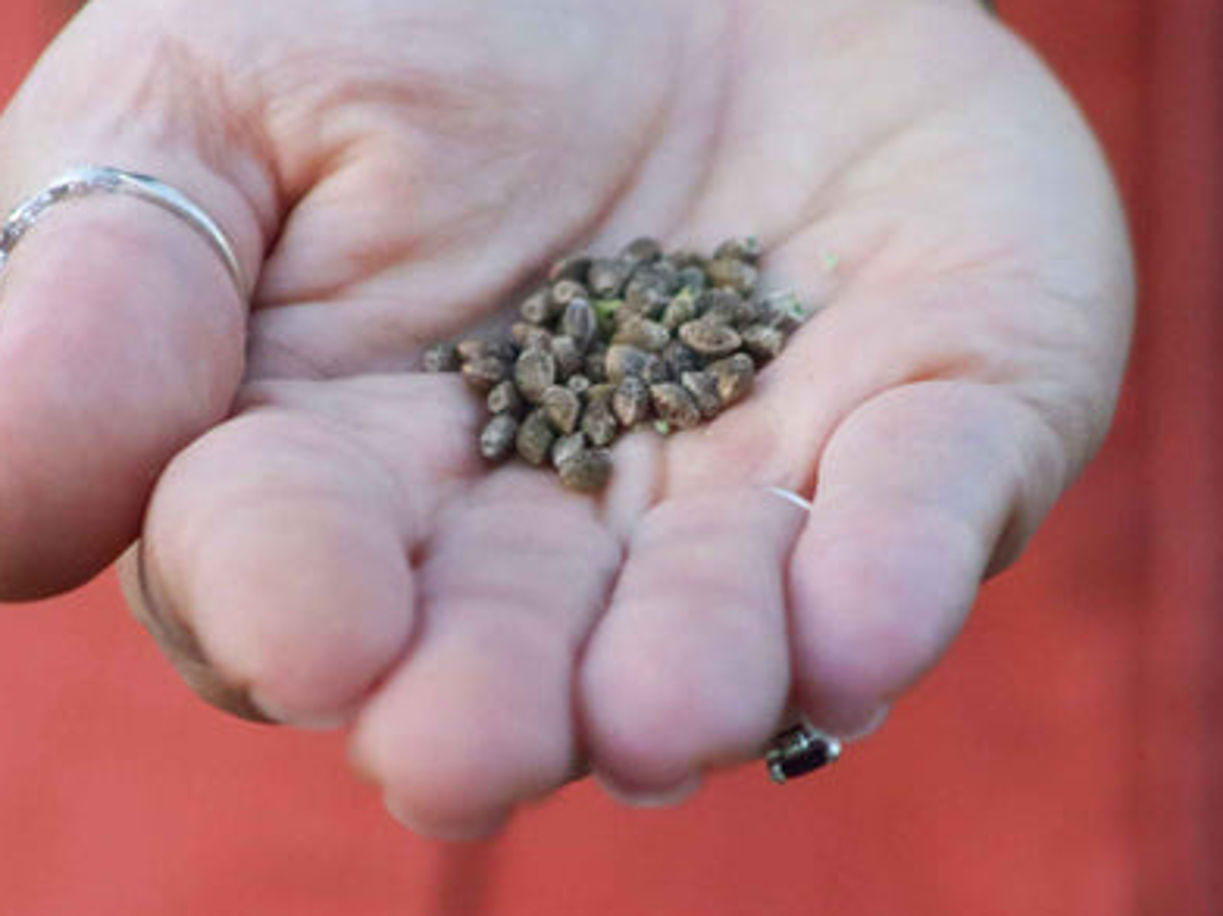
How long is the silver ring at pixel [107, 189] physically (cm)?
=> 1.8 cm
camera to the pile of seeds at pixel [620, 354] distance pls
(in cm)
=> 29.3 cm
